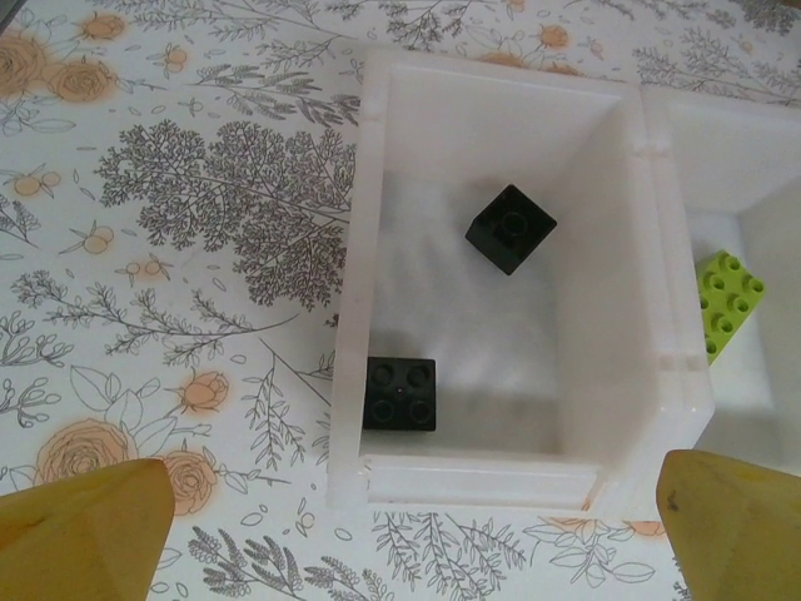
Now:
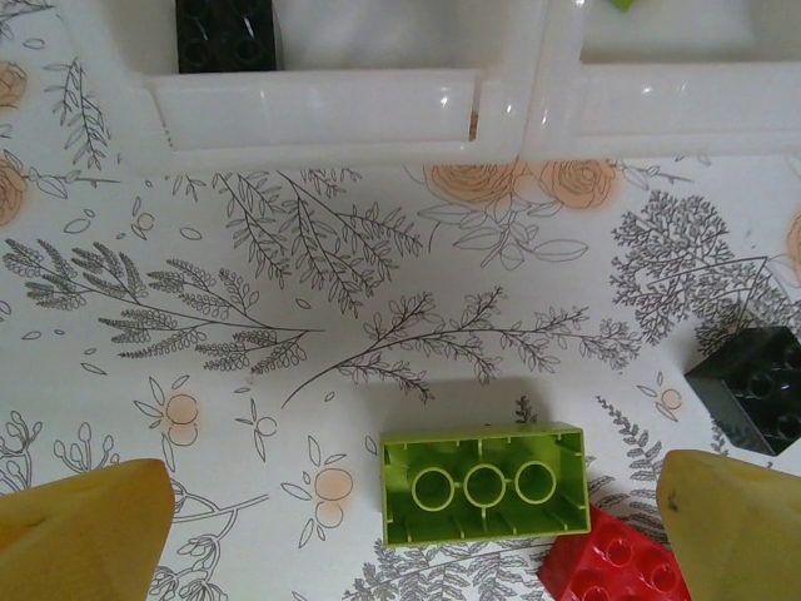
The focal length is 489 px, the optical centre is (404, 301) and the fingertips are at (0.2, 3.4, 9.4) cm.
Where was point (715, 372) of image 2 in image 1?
out of view
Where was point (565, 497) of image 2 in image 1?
out of view
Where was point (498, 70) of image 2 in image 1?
[618, 475]
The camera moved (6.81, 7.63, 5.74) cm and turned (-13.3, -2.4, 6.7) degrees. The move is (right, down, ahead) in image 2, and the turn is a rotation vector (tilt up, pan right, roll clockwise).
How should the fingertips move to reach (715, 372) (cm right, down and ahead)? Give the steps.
In image 1: out of view, so can't triangulate
Depth by eye ~ 16.7 cm
Right of the camera = (x - centre x) * depth / focal length = (715 - 404) * 16.7 / 489 = 10.6 cm
Down from the camera = (y - centre y) * depth / focal length = (372 - 301) * 16.7 / 489 = 2.4 cm
From the fingertips = (right, down, depth) - fingertips = (10.6, 2.4, 16.7) - (0.2, 3.4, 9.4) = (10.4, -1.0, 7.3) cm
Between the fingers? no
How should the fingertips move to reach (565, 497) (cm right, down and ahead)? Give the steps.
In image 1: out of view, so can't triangulate
Depth by eye ~ 15.5 cm
Right of the camera = (x - centre x) * depth / focal length = (565 - 404) * 15.5 / 489 = 5.1 cm
Down from the camera = (y - centre y) * depth / focal length = (497 - 301) * 15.5 / 489 = 6.2 cm
From the fingertips = (right, down, depth) - fingertips = (5.1, 6.2, 15.5) - (0.2, 3.4, 9.4) = (4.9, 2.8, 6.1) cm
Between the fingers? no
